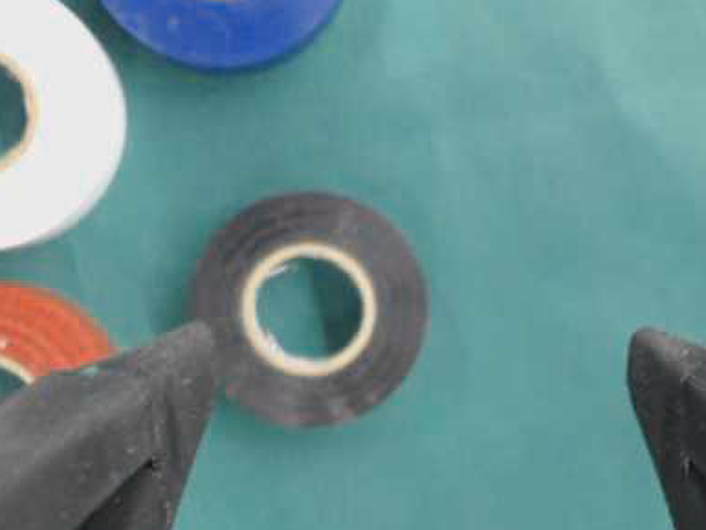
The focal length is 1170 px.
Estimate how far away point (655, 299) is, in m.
0.36
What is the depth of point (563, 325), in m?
0.36
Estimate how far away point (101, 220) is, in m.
0.34
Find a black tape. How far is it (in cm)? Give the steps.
Pixel: (310, 217)
Edges: (270, 200), (357, 416)
Size in pixels = sqrt((357 - 270)^2 + (416 - 200)^2) = 233 px
True size ≈ 6.7 cm
Distance from the camera = focal length * true size / size in pixels = 1170 * 6.7 / 233 = 33.6 cm
